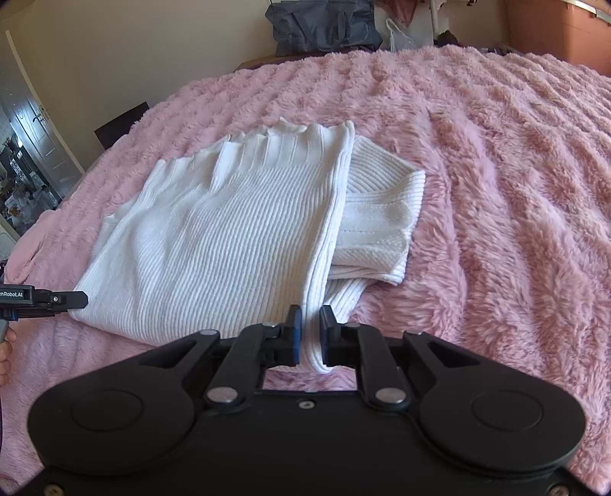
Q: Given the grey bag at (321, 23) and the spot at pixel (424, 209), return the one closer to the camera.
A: The nearer one is the spot at pixel (424, 209).
